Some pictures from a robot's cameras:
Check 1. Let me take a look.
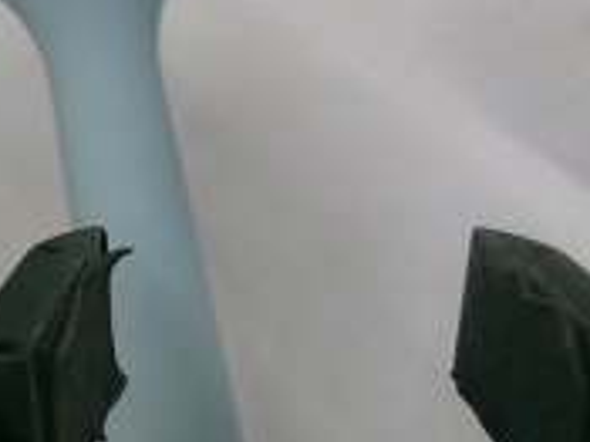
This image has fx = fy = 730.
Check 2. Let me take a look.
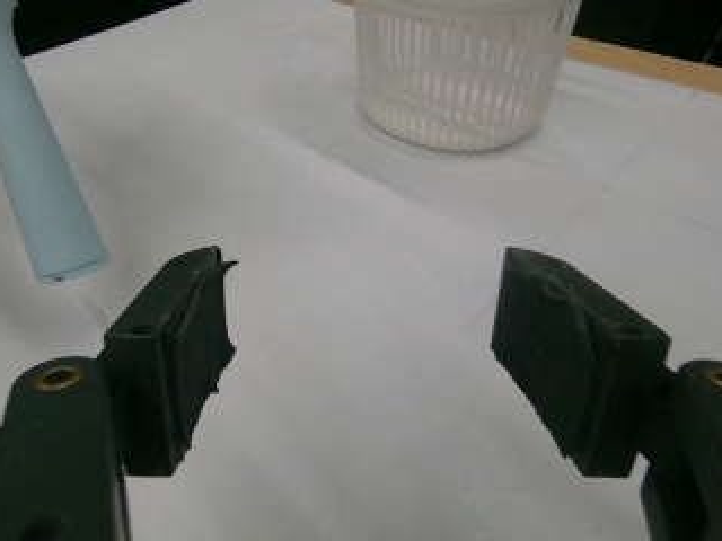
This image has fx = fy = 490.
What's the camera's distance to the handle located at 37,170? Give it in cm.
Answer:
17.7 cm
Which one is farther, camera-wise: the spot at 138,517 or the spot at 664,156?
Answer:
the spot at 664,156
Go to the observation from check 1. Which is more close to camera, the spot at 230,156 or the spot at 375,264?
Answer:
the spot at 375,264
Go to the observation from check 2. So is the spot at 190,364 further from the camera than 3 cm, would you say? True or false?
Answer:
true
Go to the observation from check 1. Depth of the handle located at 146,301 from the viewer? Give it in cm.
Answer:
13.5 cm
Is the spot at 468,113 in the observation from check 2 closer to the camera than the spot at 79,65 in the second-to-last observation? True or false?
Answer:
false
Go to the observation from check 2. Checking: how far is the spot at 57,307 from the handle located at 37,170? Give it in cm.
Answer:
8.0 cm
